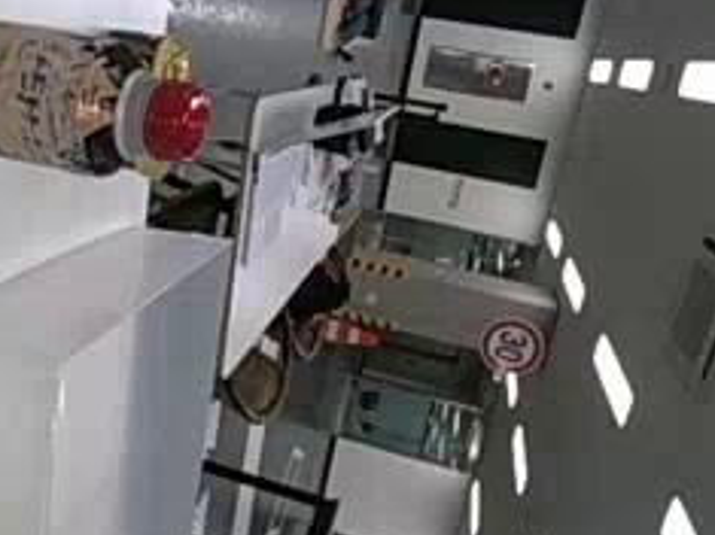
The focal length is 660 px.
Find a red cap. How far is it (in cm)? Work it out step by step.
Location: (181, 117)
Endpoints: (169, 158), (186, 88)
Size in pixels = √((186 - 169)² + (158 - 88)²) = 72 px
Actual size ≈ 3.2 cm
Depth = focal length · actual size / size in pixels = 660 · 3.2 / 72 = 29.3 cm
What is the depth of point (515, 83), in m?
8.716
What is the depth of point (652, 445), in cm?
430.7
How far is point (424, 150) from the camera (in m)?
9.280
